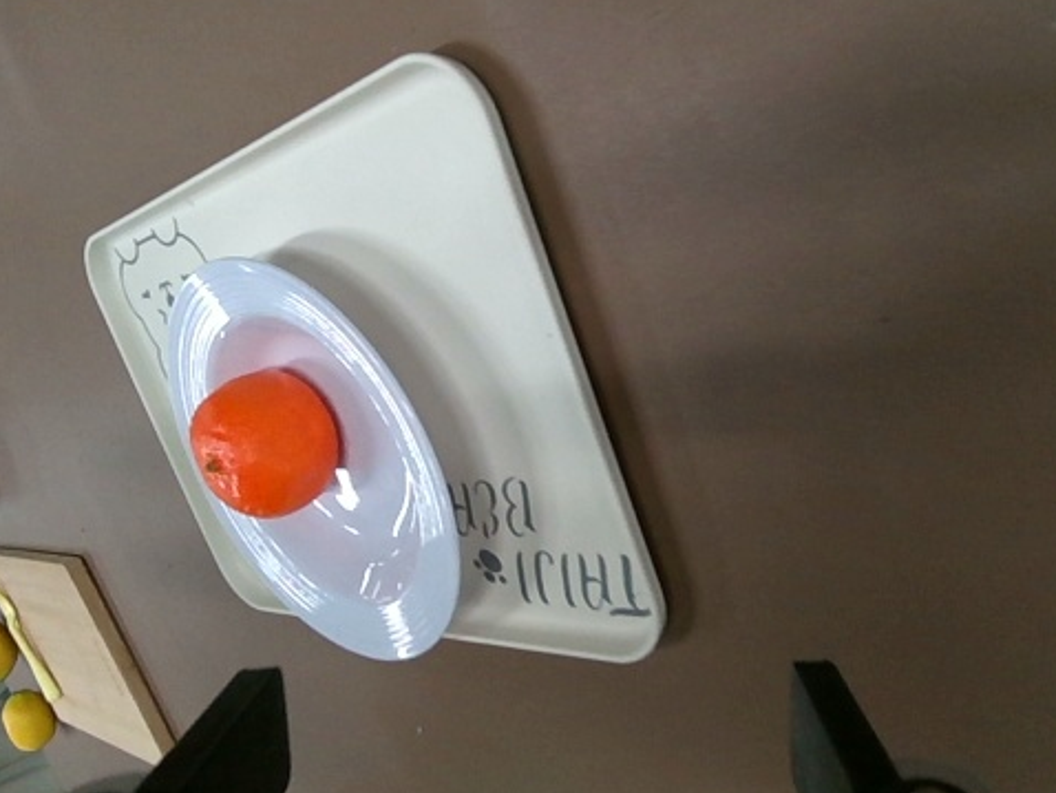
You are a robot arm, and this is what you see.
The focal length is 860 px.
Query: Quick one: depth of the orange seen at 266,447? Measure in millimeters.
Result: I'd estimate 412 millimeters.
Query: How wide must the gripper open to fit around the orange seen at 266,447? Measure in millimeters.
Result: Somewhere near 66 millimeters.
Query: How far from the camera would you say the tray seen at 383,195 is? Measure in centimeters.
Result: Around 36.8 centimeters.
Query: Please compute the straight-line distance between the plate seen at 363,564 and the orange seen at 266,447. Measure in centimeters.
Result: Estimated: 11.2 centimeters.
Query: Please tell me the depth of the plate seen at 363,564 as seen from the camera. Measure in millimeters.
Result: Maybe 491 millimeters.
